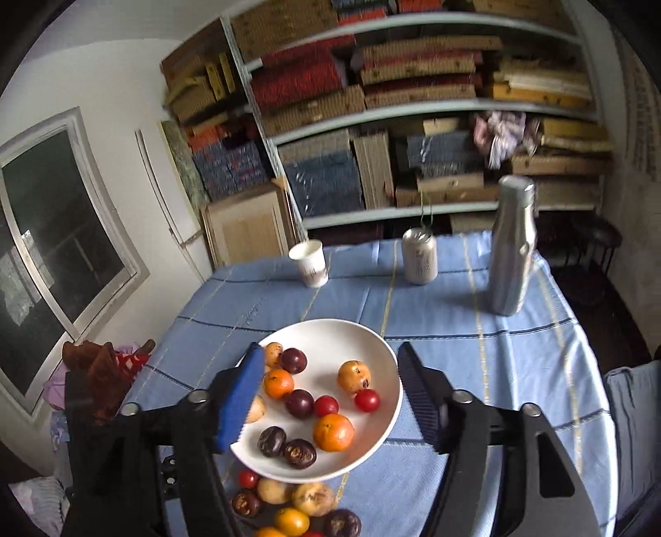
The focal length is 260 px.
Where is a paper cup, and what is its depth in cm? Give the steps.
Pixel: (308, 254)
Opposite edges: (304, 241), (312, 287)
Span in the image = sqrt((312 - 304)**2 + (287 - 241)**2) = 47 px
True span ~ 10.1 cm
Distance from the camera = focal length * true span / span in the image = 260 * 10.1 / 47 = 55.9 cm
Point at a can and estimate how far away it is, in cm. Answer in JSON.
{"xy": [418, 241], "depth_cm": 42.0}
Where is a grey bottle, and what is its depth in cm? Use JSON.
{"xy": [515, 231], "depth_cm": 27.0}
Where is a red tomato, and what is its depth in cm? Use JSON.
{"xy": [368, 400], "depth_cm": 27.8}
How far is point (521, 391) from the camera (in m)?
0.238
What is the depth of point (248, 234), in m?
1.428
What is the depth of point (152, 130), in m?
1.054
